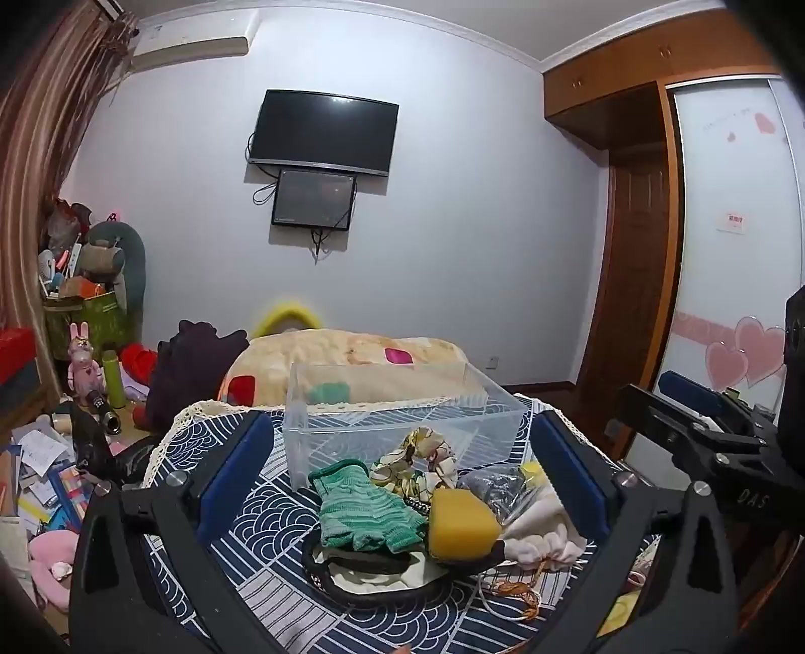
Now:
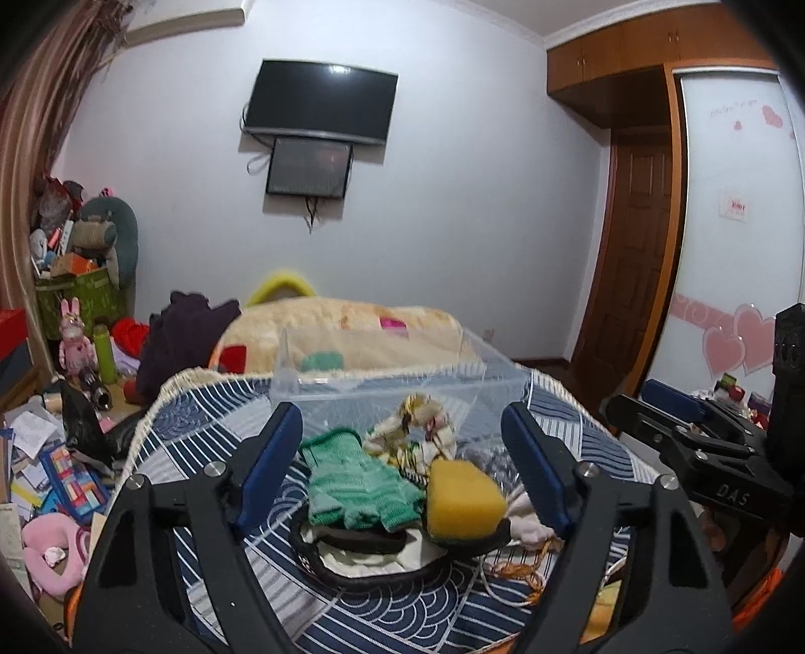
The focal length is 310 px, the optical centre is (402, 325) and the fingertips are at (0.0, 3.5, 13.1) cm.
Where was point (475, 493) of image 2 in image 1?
[472, 518]
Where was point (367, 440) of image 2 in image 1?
[373, 470]
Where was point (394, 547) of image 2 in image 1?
[399, 567]
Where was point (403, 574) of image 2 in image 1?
[406, 591]
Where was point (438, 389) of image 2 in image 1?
[441, 422]
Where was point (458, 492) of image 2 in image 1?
[457, 518]
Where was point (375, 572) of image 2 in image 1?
[381, 590]
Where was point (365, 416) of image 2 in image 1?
[372, 448]
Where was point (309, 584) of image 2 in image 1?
[320, 601]
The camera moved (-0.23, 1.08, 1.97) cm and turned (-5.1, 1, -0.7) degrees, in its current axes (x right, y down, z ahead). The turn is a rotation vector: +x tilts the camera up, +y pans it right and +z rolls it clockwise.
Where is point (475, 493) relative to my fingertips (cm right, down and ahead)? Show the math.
Same point in image 1: (472, 518)
Lens distortion: too large to triangulate
Depth ≈ 15.3 cm
Right of the camera ≈ 4.1 cm
Down from the camera ≈ 9.5 cm
From the fingertips = (right, down, depth) - fingertips = (4.1, 9.5, 15.3) - (0.0, 3.5, 13.1) = (4.1, 6.0, 2.2) cm
If I closed now, would that point be between the fingertips? no
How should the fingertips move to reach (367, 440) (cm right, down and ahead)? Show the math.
Same point in image 1: (373, 470)
Lens distortion: small
Without the rotation = (373, 470) rotated by (5.1, -1, 0.7) degrees = (367, 437)
Shift in y = 437 - 440 = -3 px, too small to triangulate
Depth ≈ 25.0 cm
Right of the camera ≈ -3.1 cm
Down from the camera ≈ 9.8 cm
From the fingertips = (right, down, depth) - fingertips = (-3.1, 9.8, 25.0) - (0.0, 3.5, 13.1) = (-3.1, 6.3, 11.9) cm
If I closed now, would that point be between the fingertips? no
